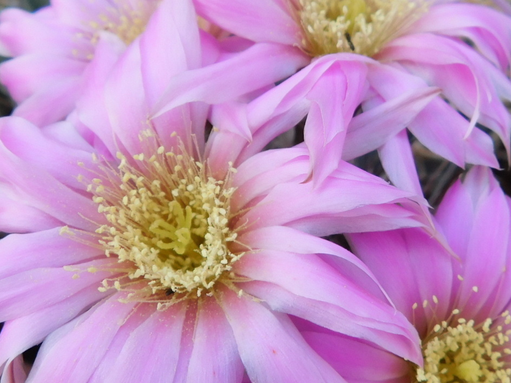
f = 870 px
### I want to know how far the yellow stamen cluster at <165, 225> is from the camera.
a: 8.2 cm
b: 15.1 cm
b

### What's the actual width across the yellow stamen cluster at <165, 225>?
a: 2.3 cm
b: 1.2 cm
a

